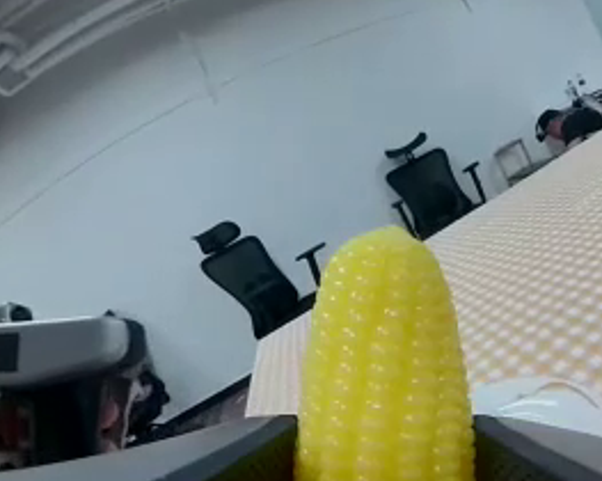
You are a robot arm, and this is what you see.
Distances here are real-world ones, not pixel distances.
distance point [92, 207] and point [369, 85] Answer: ~226.6 cm
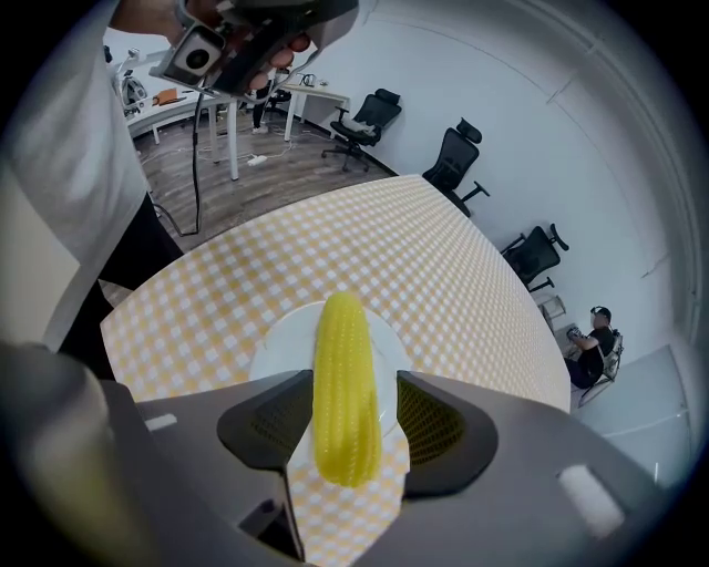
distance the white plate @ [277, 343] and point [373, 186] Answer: ~34.8 cm
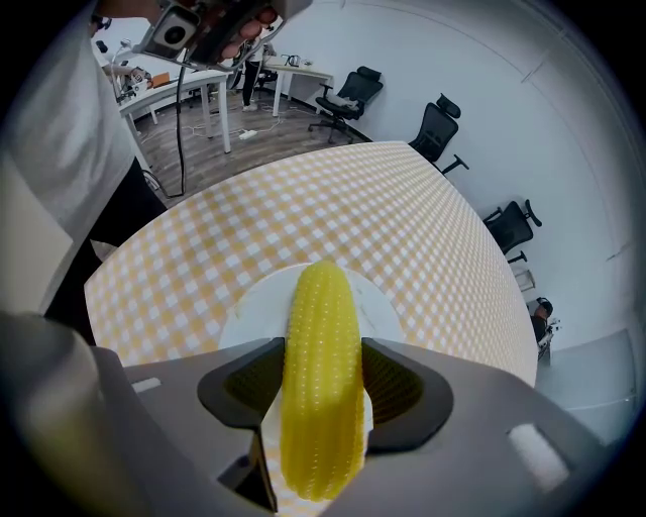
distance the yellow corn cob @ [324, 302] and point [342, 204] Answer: ~13.7 cm
